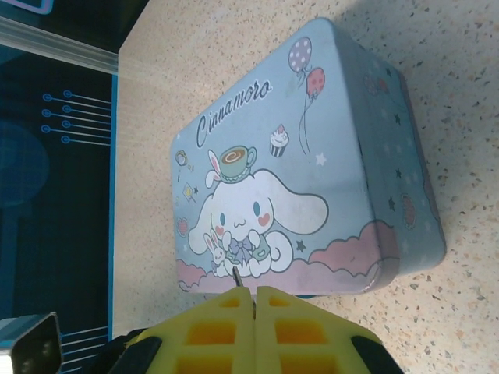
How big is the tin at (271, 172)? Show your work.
Real size ≈ 18.3 cm
Opposite edges: (172, 198), (418, 136)
Size in the image = √((418 − 172)² + (198 − 136)²) = 254 px
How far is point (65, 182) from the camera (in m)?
0.684
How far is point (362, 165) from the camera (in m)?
0.123
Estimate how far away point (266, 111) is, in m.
0.169
